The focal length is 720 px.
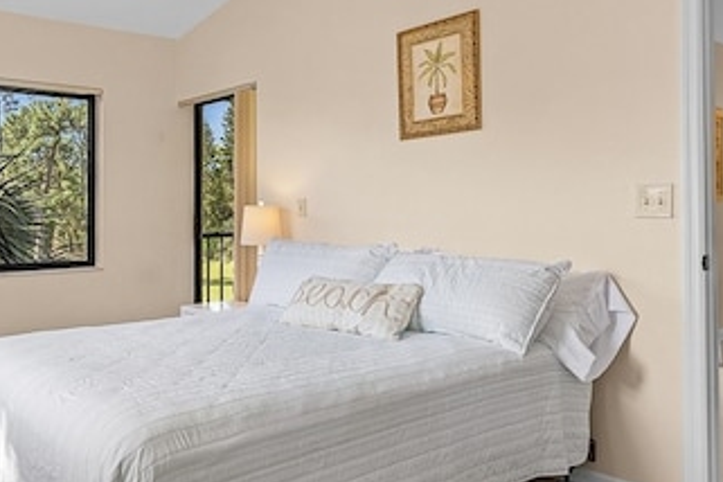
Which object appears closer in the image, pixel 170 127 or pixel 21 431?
pixel 21 431

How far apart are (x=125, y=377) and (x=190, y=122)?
343 cm

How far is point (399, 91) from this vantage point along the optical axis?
12.4 feet

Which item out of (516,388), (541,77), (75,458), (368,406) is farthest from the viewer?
(541,77)

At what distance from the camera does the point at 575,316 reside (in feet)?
9.95

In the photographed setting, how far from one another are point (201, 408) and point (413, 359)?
89 cm

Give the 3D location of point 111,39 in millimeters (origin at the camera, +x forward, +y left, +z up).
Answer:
(4684, 1724, 1391)

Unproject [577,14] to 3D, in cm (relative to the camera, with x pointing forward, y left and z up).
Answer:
(319, -87, 95)

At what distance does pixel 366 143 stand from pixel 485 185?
778 millimetres

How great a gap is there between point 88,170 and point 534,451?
3416mm

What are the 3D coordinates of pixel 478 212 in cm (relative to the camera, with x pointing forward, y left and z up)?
(351, -52, 13)

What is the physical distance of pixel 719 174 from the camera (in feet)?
21.6

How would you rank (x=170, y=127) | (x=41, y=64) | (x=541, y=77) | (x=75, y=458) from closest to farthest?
(x=75, y=458) → (x=541, y=77) → (x=41, y=64) → (x=170, y=127)

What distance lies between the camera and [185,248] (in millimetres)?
5203

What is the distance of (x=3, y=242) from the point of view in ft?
14.3

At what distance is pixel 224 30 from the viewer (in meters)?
4.75

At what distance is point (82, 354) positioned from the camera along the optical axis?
236 centimetres

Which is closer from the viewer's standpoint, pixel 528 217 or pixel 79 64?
pixel 528 217

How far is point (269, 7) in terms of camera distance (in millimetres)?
4436

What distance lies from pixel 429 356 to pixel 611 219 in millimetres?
1085

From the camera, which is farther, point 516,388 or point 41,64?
point 41,64

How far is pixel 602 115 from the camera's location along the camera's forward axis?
3.14 m

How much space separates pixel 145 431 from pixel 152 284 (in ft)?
11.5
